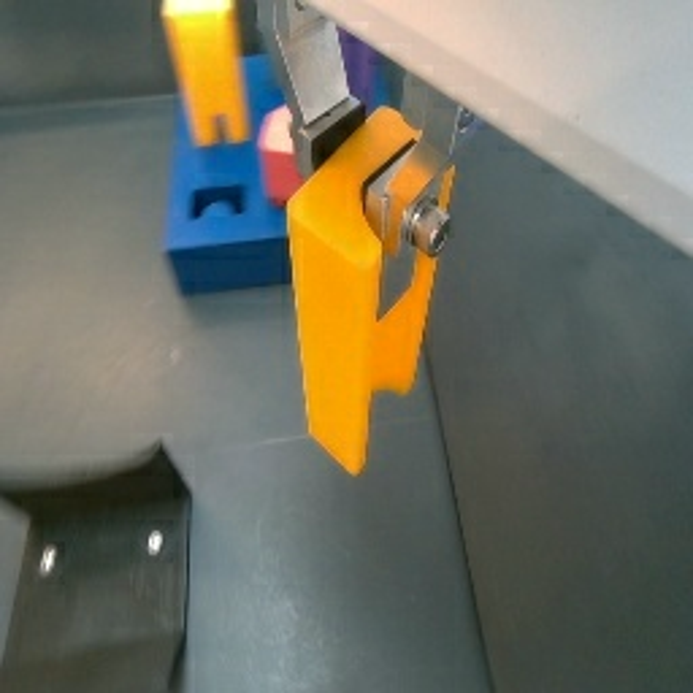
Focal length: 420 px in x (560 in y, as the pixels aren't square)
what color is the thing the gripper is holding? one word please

orange

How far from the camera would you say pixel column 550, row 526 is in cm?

27.2

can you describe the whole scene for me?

a metal gripper holds a piece with a cutout in it above a dark gray surface. behind it is a blurry blue block with a slot in it, along with a few other colorful pieces. a black bracket with two shiny screws sits at the lower left, and a pale panel cuts across the top right.

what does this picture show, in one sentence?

it's a close-up of a robot gripper at work over a dark surface, with some colorful parts in the background.

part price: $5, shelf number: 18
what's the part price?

it's $5

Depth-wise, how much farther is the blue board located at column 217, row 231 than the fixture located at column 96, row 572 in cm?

8.2

